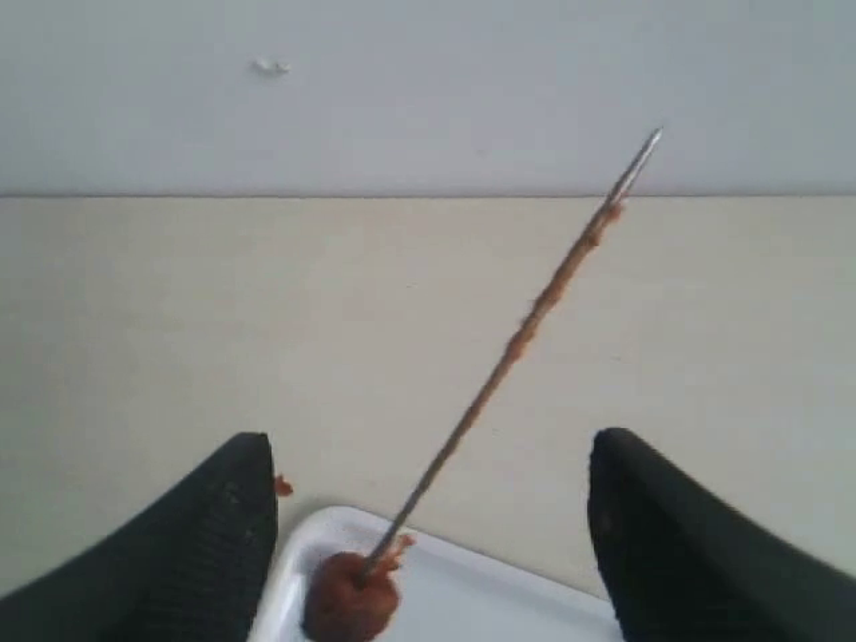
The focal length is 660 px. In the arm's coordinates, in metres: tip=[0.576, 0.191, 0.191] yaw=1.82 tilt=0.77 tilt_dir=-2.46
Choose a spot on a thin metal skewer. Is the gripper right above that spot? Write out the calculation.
Thin metal skewer: at (607, 210)
Where the gripper would land: (592, 507)
Error right in the picture ~ 0.017 m
Error up in the picture ~ 0.159 m
Picture right, in the arm's axes = (cos(yaw), sin(yaw)) = (cos(1.82), sin(1.82)) = (-0.247, 0.969)
Picture up, in the arm's axes = (-sin(yaw), cos(yaw)) = (-0.969, -0.247)
Move = error right * picture right + error up * picture up = 0.017 * (-0.247, 0.969) + 0.159 * (-0.969, -0.247) = (-0.158, -0.023) m
Target = tip + move = (0.576, 0.191) + (-0.158, -0.023) = (0.418, 0.168) m
Length of the move = sqrt((-0.158)**2 + (-0.023)**2) = 0.160 m
Lined up (within 0.02 m)? 0.160 >= 0.02, so no
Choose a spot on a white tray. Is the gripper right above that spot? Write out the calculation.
White tray: at (462, 595)
Where the gripper would land: (592, 507)
Error right in the picture ~ -0.064 m
Error up in the picture ~ -0.040 m
Picture right, in the arm's axes = (cos(yaw), sin(yaw)) = (cos(1.82), sin(1.82)) = (-0.247, 0.969)
Picture up, in the arm's axes = (-sin(yaw), cos(yaw)) = (-0.969, -0.247)
Move = error right * picture right + error up * picture up = -0.064 * (-0.247, 0.969) + (-0.040) * (-0.969, -0.247) = (0.055, -0.052) m
Target = tip + move = (0.576, 0.191) + (0.055, -0.052) = (0.631, 0.139) m
Length of the move = sqrt(0.055**2 + (-0.052)**2) = 0.076 m
Lined up (within 0.02 m)? 0.076 >= 0.02, so no
